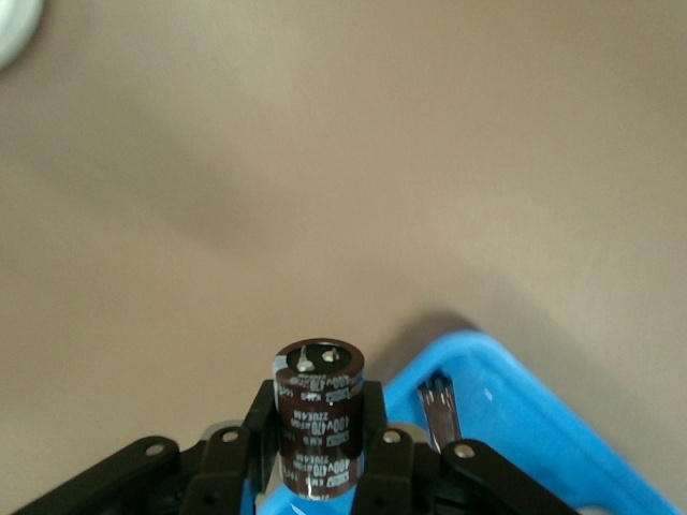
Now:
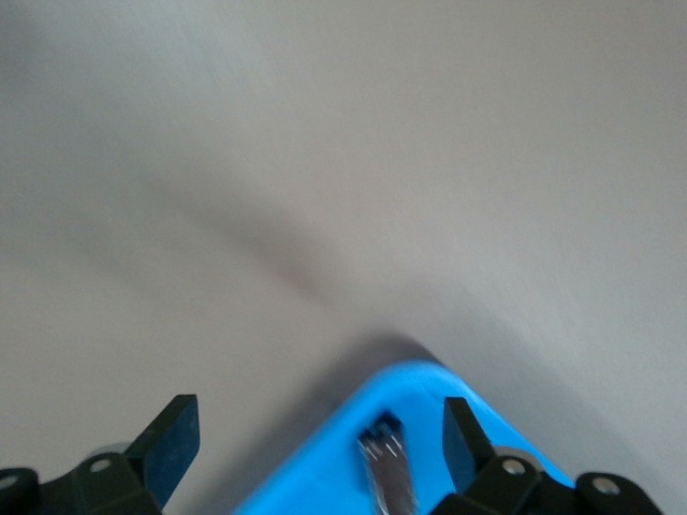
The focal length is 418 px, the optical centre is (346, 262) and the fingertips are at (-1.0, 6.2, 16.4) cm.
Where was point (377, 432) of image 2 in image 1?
[431, 385]
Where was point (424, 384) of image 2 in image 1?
[471, 348]
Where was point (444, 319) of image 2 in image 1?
[488, 299]
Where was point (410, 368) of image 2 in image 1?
[461, 337]
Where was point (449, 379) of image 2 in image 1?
[491, 345]
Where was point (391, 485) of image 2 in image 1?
[441, 424]
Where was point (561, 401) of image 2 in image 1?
[583, 366]
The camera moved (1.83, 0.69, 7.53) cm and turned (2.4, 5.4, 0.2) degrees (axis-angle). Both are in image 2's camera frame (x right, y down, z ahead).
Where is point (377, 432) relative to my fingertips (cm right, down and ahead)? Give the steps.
Same point in image 1: (431, 385)
Lens distortion: small
Corrected for the turn = (431, 385) rotated by (-2.4, -5.4, -0.2) degrees = (392, 402)
Parallax in y = 402 − 432 = -30 px
Pixels from centre = 402 − 262 = 140 px
Depth = (focal length × move down − pixels from centre × move ahead) ÷ parallax = (418 × 0.69 − 140 × 7.53) ÷ (-30) = (288.42 − 1054.2) ÷ (-30) = -765.78 ÷ (-30) = 25.5 cm
Right of the camera ≈ 1.9 cm
Down from the camera ≈ 10.5 cm
Offset = (right, down, depth) − fingertips = (1.9, 10.5, 25.5) − (-1.0, 6.2, 16.4) = (2.9, 4.3, 9.1) cm
Between the fingers? no
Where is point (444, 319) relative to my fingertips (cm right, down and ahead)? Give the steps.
Same point in image 1: (488, 299)
Lens distortion: small
Corrected for the turn = (488, 299) rotated by (-2.4, -5.4, -0.2) degrees = (446, 315)
Parallax in y = 315 − 319 = -4 px, too small to triangulate
Estimated depth ≈ 25.9 cm
Right of the camera = (x − centre x) × depth ÷ focal length = (444 − 346) × 25.9 ÷ 418 = 6.1 cm
Down from the camera = (y − centre y) × depth ÷ focal length = (319 − 262) × 25.9 ÷ 418 = 3.5 cm
Offset = (right, down, depth) − fingertips = (6.1, 3.5, 25.9) − (-1.0, 6.2, 16.4) = (7.1, -2.7, 9.5) cm
Between the fingers? no
